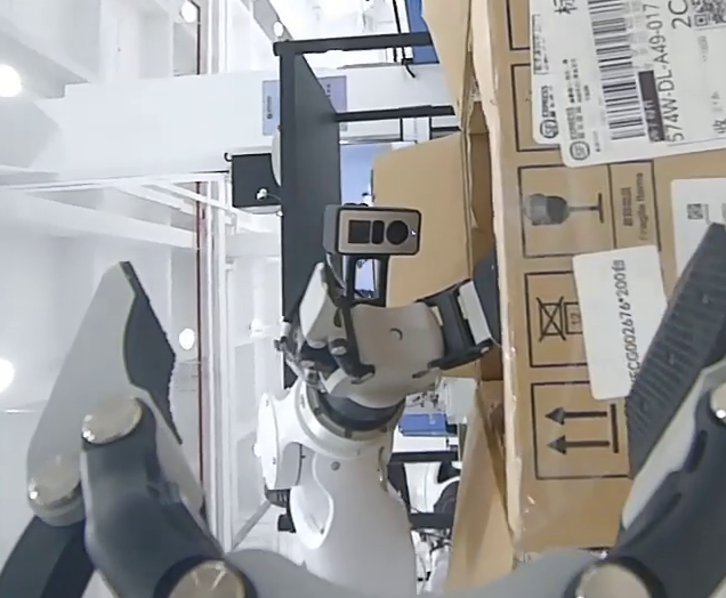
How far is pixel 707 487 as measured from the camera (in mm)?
66

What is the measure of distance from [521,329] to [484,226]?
0.297 metres

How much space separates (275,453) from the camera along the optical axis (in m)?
0.450

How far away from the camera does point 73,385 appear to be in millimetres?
97

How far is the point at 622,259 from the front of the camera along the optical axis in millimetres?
182

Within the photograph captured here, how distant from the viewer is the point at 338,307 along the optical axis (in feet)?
0.949

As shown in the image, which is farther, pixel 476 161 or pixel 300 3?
pixel 300 3

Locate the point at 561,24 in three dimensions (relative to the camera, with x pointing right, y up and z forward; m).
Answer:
(0.070, 0.096, 0.180)

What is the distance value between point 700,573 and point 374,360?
268 mm

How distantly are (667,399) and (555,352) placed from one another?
0.363ft

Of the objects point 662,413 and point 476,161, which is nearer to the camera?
point 662,413

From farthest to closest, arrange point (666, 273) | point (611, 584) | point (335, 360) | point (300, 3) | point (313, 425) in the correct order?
point (300, 3), point (313, 425), point (335, 360), point (666, 273), point (611, 584)

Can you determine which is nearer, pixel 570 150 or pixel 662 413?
pixel 662 413

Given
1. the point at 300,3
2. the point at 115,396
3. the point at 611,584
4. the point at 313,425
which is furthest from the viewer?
the point at 300,3

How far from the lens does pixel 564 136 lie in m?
0.183

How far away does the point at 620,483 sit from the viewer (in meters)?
0.186

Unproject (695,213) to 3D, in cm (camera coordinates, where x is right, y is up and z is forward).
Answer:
(11.4, 2.6, 17.6)

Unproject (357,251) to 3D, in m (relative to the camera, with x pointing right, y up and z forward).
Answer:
(-0.005, 0.028, 0.388)

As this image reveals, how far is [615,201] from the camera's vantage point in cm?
18.1

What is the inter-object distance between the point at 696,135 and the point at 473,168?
0.302 meters

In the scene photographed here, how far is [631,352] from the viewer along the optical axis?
183 mm

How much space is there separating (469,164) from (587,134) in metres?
0.293

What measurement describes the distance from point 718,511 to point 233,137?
4005 mm
